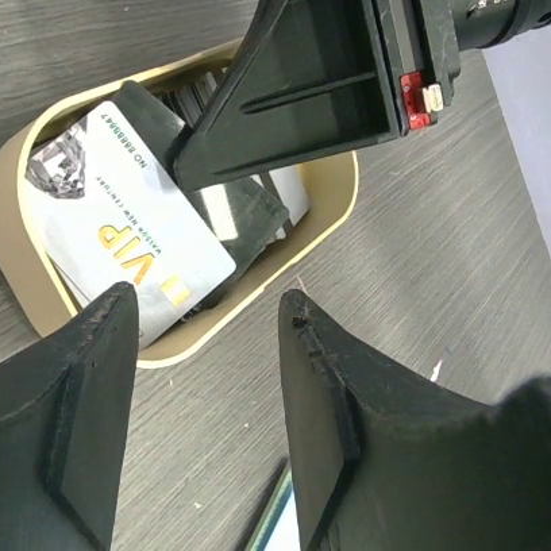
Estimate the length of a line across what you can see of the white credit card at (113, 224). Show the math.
True size ≈ 8.5 cm
Edges: (52, 142), (182, 315)
Apparent size = √((182 - 52)² + (315 - 142)²) = 216 px
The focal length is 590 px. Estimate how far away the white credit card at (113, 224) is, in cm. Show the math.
Depth = focal length × true size / apparent size = 590 × 8.5 / 216 = 23.2 cm
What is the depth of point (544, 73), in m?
0.56
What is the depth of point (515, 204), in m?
0.56
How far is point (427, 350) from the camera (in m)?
0.41
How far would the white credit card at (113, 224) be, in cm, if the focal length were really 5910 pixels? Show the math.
Depth = focal length × true size / apparent size = 5910 × 8.5 / 216 = 232.6 cm
